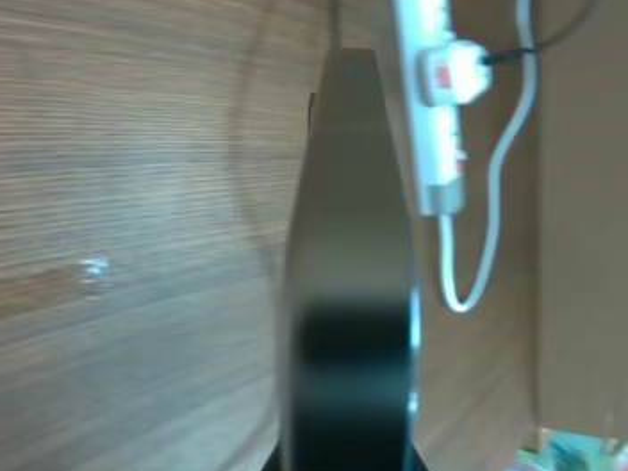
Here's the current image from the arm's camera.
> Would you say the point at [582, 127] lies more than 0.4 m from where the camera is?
Yes
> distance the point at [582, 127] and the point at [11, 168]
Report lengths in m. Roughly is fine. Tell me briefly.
Just about 0.77 m.
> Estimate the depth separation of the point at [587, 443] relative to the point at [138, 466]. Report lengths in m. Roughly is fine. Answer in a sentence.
My estimate is 2.07 m.
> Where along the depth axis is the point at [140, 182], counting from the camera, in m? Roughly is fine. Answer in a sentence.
I'd estimate 0.28 m.
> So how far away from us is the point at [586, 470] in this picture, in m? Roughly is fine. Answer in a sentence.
I'd say 2.36 m.
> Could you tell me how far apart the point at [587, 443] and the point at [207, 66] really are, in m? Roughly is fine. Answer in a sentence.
I get 2.57 m.
